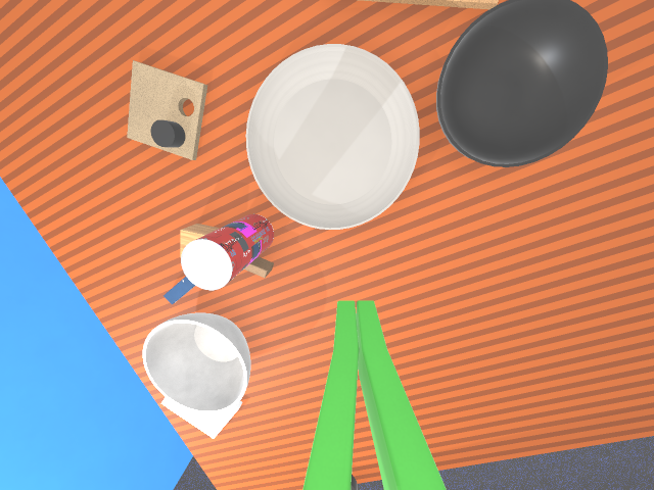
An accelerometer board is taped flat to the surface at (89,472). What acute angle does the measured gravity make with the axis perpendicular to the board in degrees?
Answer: 90 degrees
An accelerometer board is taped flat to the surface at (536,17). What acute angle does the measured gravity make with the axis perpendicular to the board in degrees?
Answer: 69 degrees
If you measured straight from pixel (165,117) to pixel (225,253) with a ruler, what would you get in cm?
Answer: 22.3 cm
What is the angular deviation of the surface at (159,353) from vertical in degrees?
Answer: 19 degrees
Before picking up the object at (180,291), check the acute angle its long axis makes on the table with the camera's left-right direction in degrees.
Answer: 39 degrees
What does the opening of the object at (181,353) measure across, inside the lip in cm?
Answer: 14.6 cm
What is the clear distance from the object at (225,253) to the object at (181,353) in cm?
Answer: 9.2 cm
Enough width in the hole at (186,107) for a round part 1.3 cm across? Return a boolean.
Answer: true
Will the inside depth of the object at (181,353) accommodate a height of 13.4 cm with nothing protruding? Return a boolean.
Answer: false
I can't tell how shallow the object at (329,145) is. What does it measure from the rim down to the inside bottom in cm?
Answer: 1.7 cm
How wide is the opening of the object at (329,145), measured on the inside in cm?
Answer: 19.9 cm
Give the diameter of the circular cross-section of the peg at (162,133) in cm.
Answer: 3.1 cm
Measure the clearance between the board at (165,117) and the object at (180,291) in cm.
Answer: 16.2 cm
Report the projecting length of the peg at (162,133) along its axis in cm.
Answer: 2.1 cm
